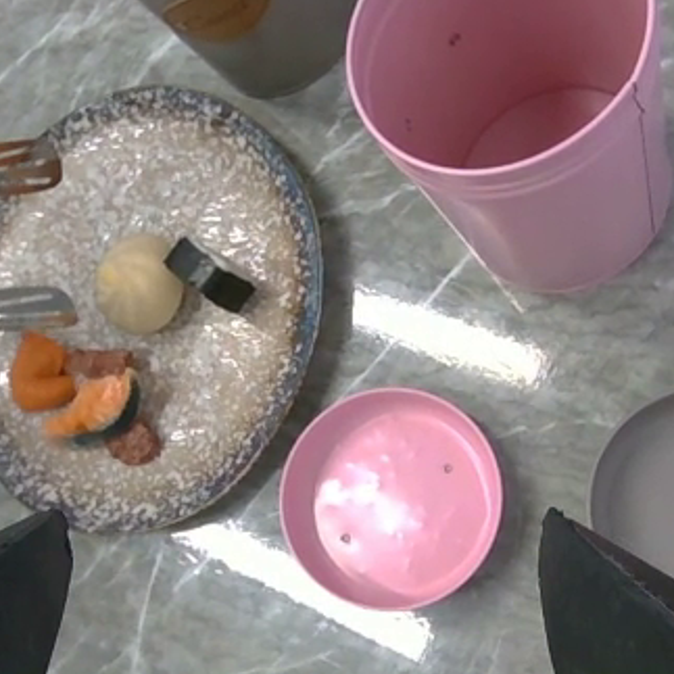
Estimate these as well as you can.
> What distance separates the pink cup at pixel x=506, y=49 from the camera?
37 centimetres
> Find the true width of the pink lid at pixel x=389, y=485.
11 centimetres
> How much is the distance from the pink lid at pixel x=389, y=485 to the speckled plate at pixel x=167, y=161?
25 centimetres
